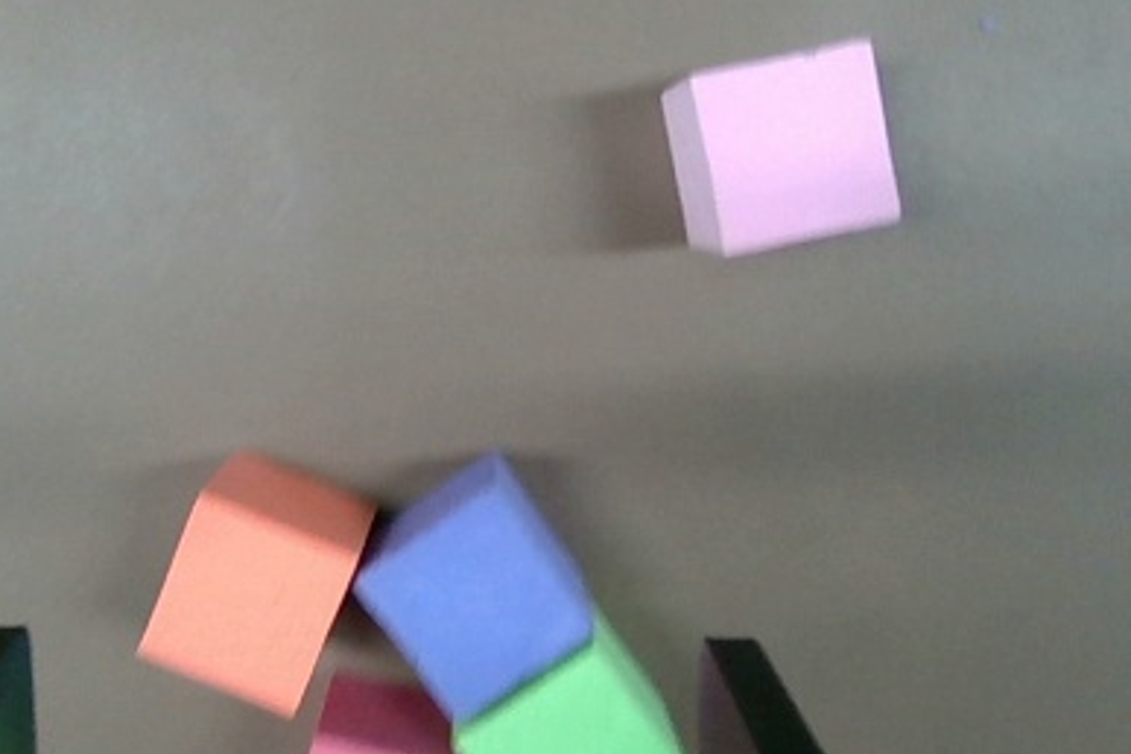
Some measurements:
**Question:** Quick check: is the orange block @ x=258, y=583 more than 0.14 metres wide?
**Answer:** No

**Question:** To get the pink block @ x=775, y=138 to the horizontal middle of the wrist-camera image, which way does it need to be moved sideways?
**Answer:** left

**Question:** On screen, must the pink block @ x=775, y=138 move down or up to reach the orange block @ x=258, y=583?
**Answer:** down

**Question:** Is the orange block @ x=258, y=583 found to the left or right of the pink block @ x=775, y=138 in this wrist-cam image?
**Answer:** left

